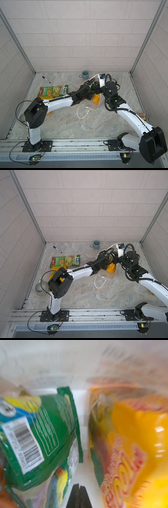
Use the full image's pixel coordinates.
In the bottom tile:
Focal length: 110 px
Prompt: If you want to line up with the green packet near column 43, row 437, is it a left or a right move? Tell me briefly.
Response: The answer is left.

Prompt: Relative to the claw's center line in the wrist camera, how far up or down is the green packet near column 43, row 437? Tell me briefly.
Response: That's 3.9 centimeters up, gripper frame.

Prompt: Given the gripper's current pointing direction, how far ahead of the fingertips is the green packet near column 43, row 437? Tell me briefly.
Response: 1.7 centimeters along the approach axis.

